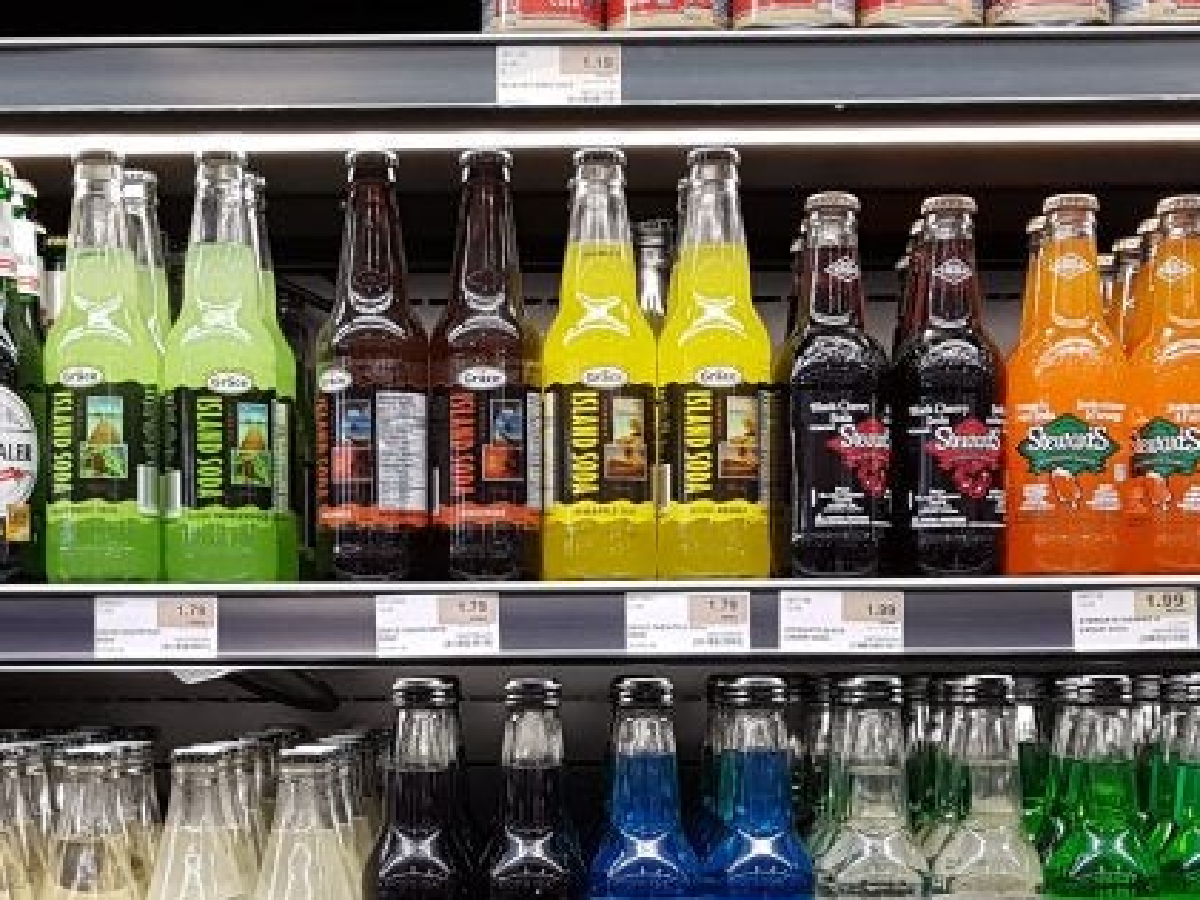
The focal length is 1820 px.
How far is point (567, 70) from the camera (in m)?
2.00
